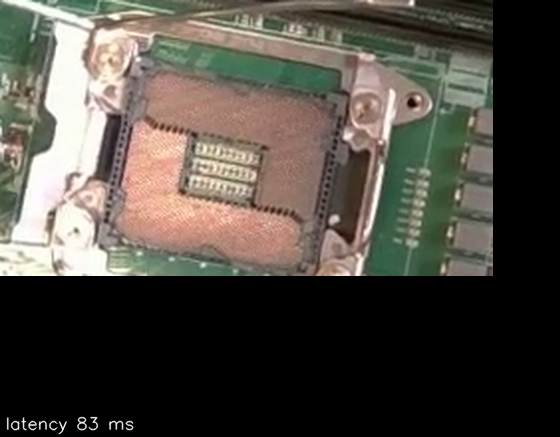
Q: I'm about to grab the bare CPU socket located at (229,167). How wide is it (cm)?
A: 5.9 centimeters.
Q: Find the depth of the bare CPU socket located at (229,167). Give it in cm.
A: 21.4 centimeters.
